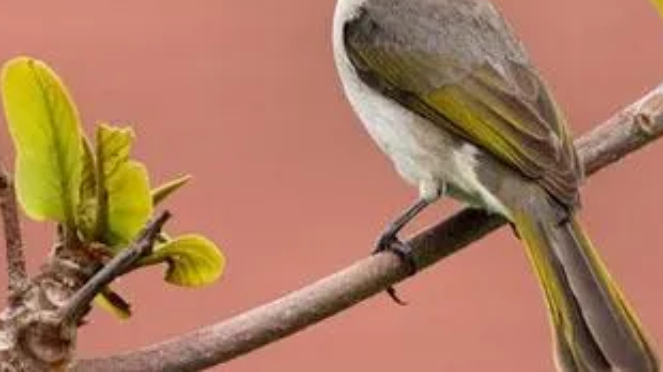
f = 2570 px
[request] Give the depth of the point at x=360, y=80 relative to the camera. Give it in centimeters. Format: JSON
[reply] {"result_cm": 121.5}
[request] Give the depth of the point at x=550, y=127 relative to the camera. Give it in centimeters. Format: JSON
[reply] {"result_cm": 113.0}
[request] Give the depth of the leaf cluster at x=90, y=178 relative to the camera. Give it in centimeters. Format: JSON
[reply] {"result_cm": 72.9}
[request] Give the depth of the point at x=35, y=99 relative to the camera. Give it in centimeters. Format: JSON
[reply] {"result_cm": 71.5}
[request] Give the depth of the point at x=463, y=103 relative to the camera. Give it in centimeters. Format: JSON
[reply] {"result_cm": 115.0}
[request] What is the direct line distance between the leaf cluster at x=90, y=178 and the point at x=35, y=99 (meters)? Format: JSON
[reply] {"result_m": 0.030}
